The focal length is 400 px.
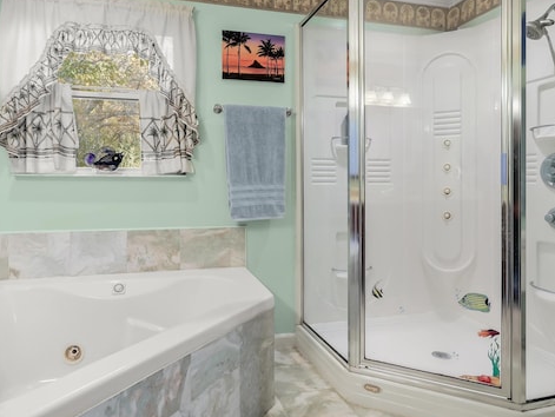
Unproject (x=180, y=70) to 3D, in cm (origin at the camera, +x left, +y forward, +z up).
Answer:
(57, 231, 82)

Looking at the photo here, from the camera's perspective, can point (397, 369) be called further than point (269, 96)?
No

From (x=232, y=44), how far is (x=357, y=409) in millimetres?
2127

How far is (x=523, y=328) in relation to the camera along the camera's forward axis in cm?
163

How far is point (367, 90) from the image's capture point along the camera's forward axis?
6.53ft

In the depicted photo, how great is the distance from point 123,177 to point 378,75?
1.52 m

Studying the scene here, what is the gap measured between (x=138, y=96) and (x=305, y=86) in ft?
3.38

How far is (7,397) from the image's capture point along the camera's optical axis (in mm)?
1687

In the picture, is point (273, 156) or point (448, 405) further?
point (273, 156)

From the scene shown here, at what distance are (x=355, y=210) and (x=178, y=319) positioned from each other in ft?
3.59

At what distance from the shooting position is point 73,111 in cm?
214

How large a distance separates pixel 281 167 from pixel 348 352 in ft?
3.73

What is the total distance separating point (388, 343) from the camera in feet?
6.63

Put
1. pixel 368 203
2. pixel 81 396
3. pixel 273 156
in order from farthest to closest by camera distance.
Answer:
pixel 273 156
pixel 368 203
pixel 81 396

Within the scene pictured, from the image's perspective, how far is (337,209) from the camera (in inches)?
87.3

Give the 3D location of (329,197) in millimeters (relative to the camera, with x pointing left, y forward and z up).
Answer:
(-300, 2326, 67)

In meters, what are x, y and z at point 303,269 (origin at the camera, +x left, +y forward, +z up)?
(-0.17, 2.61, -0.40)

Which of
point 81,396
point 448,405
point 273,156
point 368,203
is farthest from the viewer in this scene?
point 273,156

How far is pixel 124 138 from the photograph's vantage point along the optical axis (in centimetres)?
227

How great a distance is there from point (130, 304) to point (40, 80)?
1.27 meters

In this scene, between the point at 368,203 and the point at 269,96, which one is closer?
the point at 368,203

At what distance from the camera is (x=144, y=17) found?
2.25 metres

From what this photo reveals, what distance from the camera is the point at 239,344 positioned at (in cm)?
160
